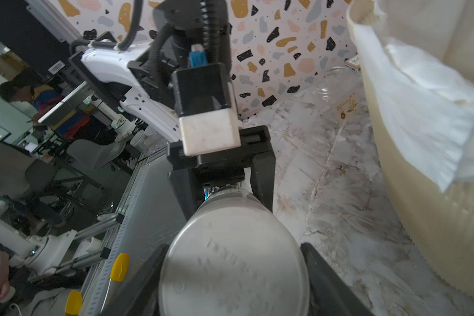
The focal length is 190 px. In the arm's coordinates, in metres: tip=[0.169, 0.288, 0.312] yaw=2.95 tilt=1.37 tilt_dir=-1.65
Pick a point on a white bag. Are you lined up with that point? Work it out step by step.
White bag: pixel (443, 20)
Going straight down, the gripper lands at: (236, 253)
Gap right in the picture ~ 0.231 m
Gap up in the picture ~ 0.205 m
Picture right, in the arm's axes = (cos(yaw), sin(yaw)) = (cos(2.95), sin(2.95)) = (-0.982, 0.190)
Picture up, in the arm's axes = (-sin(yaw), cos(yaw)) = (-0.190, -0.982)
Move = gap right * picture right + gap up * picture up = 0.231 * (-0.982, 0.190) + 0.205 * (-0.190, -0.982) = (-0.266, -0.157) m
Goal = tip + move = (0.169, 0.288) + (-0.266, -0.157) = (-0.097, 0.131) m
Length of the move = sqrt((-0.266)**2 + (-0.157)**2) = 0.309 m
Lined up (within 0.02 m)? 0.309 >= 0.02, so no
